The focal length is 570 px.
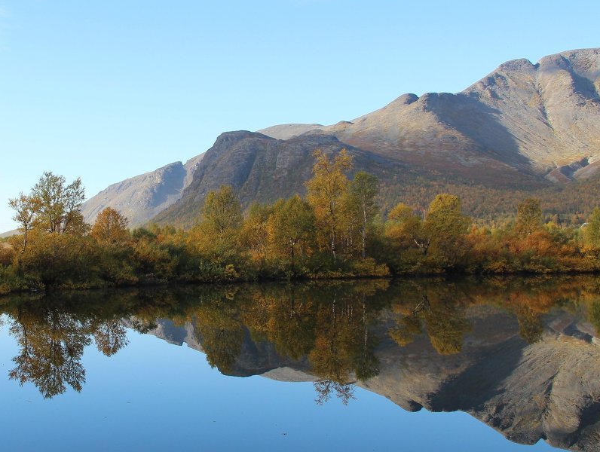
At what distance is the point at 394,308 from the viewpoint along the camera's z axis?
30.4 meters

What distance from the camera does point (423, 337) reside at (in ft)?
68.5

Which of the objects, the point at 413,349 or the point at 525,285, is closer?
the point at 413,349

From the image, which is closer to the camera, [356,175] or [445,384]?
[445,384]

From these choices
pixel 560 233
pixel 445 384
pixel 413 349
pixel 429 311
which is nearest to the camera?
pixel 445 384

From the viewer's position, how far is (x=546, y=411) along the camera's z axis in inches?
473

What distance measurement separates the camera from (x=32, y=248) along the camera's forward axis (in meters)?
40.7

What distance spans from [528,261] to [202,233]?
116 feet

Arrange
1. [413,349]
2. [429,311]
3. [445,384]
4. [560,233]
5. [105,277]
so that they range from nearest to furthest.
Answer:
[445,384] < [413,349] < [429,311] < [105,277] < [560,233]

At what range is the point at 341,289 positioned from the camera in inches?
1711

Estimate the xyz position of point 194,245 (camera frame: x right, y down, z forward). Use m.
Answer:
(-9.99, 1.89, 53.45)

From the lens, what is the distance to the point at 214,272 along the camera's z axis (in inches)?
2042

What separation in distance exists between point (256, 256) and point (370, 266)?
11449 mm

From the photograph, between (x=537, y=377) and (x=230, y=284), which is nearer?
(x=537, y=377)

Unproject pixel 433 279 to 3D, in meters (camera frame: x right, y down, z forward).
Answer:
(13.20, 5.27, 56.77)

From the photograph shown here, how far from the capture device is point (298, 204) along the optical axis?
5474 centimetres

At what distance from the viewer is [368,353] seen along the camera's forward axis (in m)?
17.7

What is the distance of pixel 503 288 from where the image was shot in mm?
44290

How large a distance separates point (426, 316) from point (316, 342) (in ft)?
30.0

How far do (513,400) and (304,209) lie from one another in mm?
43188

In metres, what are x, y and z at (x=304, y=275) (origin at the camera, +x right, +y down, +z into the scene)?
(0.39, 4.81, 55.35)

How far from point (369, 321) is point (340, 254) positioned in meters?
32.4

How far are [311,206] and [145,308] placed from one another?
2764cm
